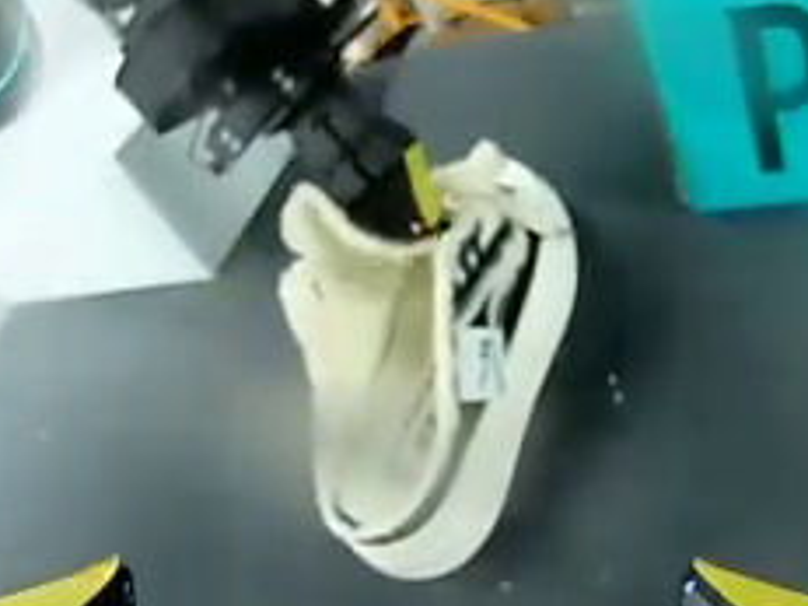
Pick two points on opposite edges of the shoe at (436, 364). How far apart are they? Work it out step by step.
Actual size ≈ 12.6 cm
Opposite edges: (311, 387), (562, 342)
Apparent size = √((562 − 311)² + (387 − 342)²) = 255 px
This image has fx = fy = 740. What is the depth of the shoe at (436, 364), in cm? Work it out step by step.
Distance from the camera = focal length × actual size ÷ apparent size = 740 × 12.6 ÷ 255 = 36.6 cm
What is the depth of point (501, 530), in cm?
33.8
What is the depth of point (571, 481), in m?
0.338
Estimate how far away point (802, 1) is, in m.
0.290
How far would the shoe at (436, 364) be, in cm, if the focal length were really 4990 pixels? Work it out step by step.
Distance from the camera = focal length × actual size ÷ apparent size = 4990 × 12.6 ÷ 255 = 246.6 cm
